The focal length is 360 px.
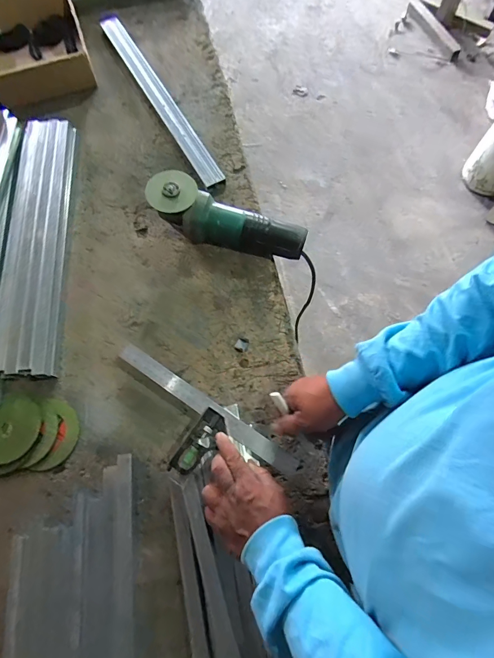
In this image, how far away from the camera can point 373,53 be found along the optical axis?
181.6 centimetres

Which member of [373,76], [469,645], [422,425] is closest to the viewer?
[469,645]

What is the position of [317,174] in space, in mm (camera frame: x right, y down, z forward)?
(310, -679, 1570)

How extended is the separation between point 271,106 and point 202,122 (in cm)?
117.1

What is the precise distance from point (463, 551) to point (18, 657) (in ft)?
1.772

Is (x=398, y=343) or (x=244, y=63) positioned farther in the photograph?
(x=244, y=63)

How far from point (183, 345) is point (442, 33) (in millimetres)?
2226

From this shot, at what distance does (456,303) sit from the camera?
37.6cm

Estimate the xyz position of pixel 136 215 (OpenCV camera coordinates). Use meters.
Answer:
(-0.209, -0.215, 0.677)

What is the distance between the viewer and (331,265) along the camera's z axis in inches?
56.38

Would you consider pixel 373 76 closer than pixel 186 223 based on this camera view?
No

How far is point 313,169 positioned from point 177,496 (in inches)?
58.51

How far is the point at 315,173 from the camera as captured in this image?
5.160 feet

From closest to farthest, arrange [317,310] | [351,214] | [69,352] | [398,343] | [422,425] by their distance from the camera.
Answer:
1. [422,425]
2. [398,343]
3. [69,352]
4. [317,310]
5. [351,214]

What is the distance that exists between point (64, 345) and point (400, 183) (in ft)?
5.024

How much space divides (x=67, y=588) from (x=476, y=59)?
2.560 metres

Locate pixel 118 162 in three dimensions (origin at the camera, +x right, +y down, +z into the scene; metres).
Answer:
(-0.257, -0.333, 0.714)

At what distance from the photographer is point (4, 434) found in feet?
1.783

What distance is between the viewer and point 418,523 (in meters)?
0.267

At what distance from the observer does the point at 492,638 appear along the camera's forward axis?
0.200 m

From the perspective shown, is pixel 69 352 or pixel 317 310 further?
pixel 317 310

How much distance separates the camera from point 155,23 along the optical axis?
85.5cm

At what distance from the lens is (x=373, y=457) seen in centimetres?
34.3
